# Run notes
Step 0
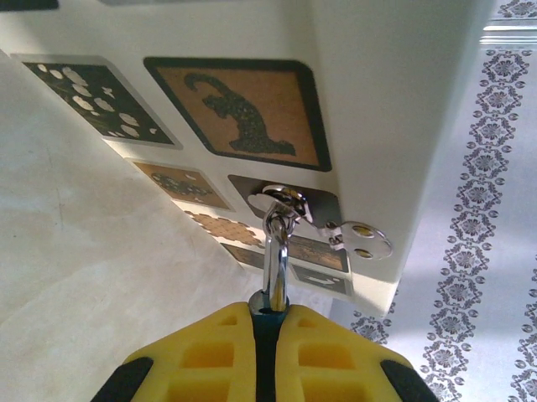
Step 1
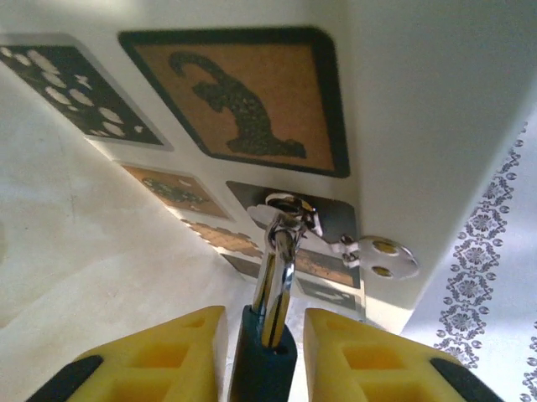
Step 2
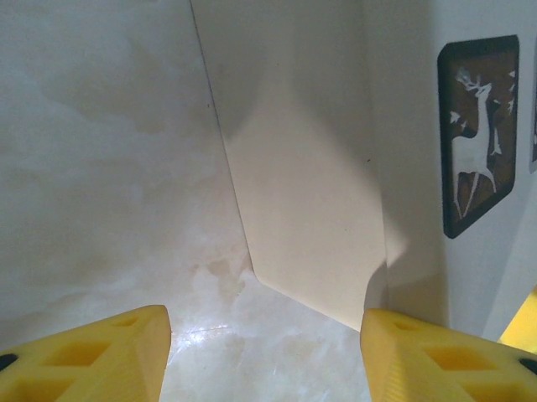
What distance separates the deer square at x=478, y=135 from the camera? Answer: roughly 8.1 cm
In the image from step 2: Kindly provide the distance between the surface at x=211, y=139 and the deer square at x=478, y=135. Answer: roughly 8.6 cm
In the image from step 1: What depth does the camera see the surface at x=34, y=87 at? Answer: roughly 6.7 cm
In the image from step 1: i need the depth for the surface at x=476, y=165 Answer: roughly 4.3 cm
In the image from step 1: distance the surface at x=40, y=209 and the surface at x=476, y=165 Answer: roughly 8.6 cm
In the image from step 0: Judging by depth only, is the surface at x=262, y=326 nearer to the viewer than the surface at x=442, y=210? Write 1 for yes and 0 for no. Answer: 1
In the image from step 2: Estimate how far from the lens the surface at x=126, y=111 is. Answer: roughly 10.6 cm
